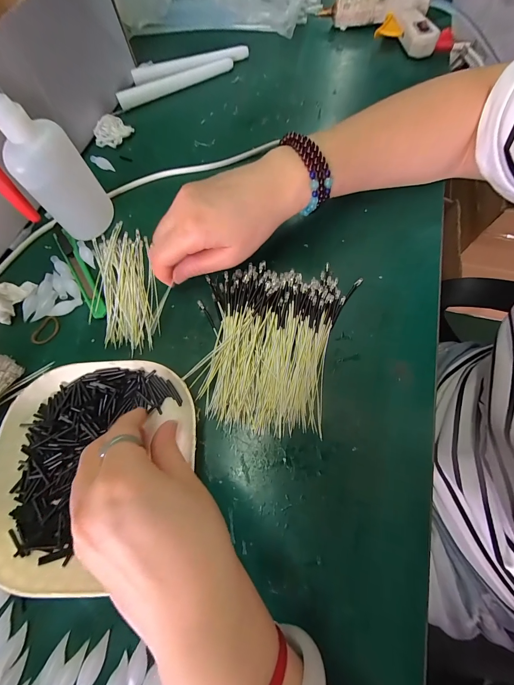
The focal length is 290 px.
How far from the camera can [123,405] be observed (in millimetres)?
221

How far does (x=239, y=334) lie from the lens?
0.224m

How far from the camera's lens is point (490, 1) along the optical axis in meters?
0.597

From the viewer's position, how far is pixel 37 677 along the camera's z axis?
17.2cm

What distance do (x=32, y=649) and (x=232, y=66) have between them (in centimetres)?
58.2

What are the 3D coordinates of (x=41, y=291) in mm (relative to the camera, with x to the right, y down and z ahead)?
(-198, -47, 260)

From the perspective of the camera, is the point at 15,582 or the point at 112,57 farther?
the point at 112,57

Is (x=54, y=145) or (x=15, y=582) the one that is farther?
(x=54, y=145)

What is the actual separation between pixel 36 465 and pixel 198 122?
1.263 ft

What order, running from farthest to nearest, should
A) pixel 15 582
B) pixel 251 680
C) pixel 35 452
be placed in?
pixel 35 452, pixel 15 582, pixel 251 680

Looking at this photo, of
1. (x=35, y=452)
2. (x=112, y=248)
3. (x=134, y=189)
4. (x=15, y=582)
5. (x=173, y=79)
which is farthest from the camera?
(x=173, y=79)

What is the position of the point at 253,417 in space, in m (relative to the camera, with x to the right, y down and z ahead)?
(-0.003, 0.056, 0.215)

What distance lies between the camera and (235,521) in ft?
0.647

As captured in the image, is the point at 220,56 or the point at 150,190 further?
the point at 220,56

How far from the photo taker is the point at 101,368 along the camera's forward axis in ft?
0.726

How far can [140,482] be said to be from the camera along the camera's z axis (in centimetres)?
13.8

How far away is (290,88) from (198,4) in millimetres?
177

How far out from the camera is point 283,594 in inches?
7.15

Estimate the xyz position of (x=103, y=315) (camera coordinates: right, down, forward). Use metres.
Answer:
(-0.136, -0.024, 0.253)

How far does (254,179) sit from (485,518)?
1.178 ft

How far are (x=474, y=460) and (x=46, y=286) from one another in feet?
1.446

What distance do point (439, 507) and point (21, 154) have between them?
0.495m

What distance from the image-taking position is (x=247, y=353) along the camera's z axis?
22.0 cm
